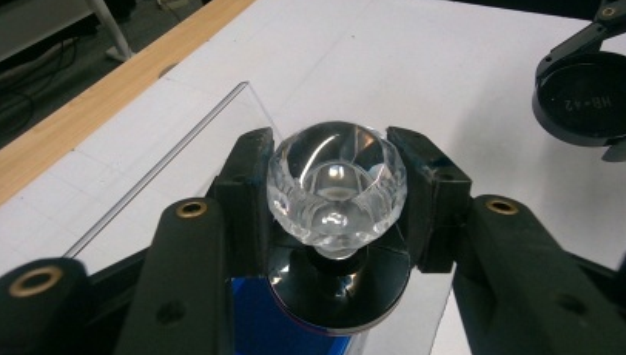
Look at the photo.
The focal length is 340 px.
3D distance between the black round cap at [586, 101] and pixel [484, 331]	17.6 cm
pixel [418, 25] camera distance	40.6 cm
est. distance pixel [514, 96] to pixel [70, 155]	42.4 cm
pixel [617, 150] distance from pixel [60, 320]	23.2 cm
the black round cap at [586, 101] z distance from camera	18.0 cm
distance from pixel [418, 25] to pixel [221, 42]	24.2 cm
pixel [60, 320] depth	5.2 cm
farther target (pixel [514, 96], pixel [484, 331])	pixel [514, 96]
